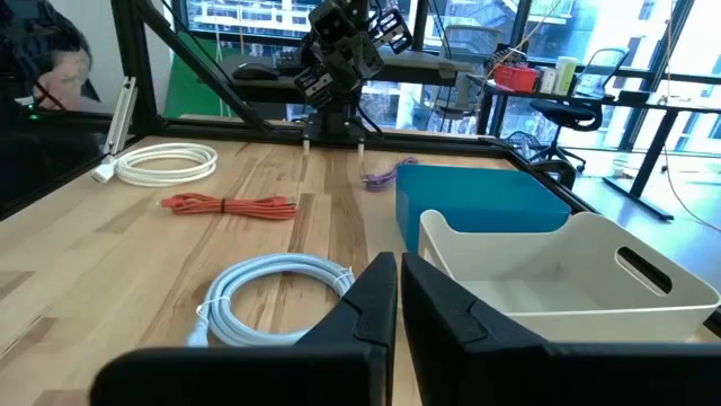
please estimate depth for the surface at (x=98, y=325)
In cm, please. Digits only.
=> 28.1
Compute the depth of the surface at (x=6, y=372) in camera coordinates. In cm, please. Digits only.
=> 24.0
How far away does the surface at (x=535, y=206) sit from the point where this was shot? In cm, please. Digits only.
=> 40.4
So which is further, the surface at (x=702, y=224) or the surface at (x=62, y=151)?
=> surface at (x=702, y=224)
